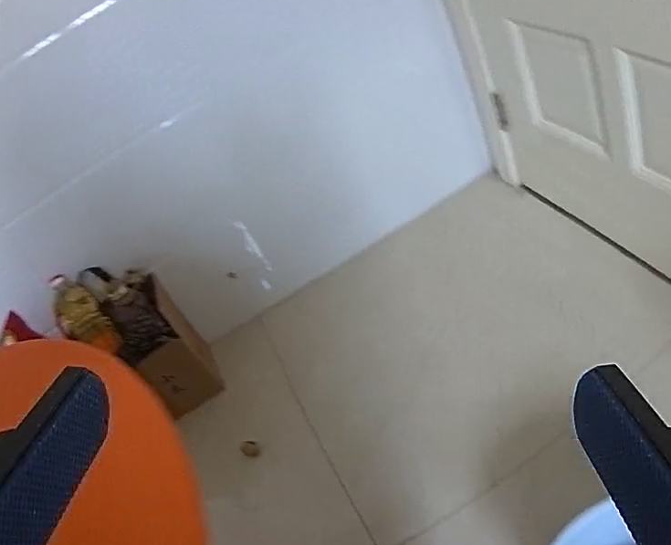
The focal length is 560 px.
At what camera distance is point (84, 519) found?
32.5cm

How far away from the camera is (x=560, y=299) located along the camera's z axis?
46.07 inches

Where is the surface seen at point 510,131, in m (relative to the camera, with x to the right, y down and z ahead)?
(0.450, -0.353, 1.361)

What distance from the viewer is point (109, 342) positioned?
3.857ft

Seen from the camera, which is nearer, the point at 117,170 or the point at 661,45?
the point at 661,45

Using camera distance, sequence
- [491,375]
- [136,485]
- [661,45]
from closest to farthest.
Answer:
[136,485]
[661,45]
[491,375]

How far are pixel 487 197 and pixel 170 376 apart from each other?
949mm

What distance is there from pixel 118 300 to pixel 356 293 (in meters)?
0.589

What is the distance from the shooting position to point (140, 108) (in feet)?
3.706

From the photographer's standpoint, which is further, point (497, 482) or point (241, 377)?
point (241, 377)

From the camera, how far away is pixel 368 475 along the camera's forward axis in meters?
1.054

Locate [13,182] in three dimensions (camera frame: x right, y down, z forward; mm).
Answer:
(-717, -183, 1094)

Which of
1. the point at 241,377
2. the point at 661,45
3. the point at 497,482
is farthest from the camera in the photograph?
the point at 241,377

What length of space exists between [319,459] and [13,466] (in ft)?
3.610

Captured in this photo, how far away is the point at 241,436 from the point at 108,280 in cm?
48.0

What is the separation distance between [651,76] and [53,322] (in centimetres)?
141.6

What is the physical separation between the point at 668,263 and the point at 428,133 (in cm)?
70.6

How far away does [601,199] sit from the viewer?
115.6 cm

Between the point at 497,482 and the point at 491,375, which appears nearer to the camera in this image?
the point at 497,482

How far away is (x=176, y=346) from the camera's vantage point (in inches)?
47.61

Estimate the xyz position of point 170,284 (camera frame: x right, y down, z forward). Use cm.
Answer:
(-41.3, 3.5, 137.3)

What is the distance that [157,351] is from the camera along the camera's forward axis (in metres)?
1.186

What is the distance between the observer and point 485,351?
116.0cm
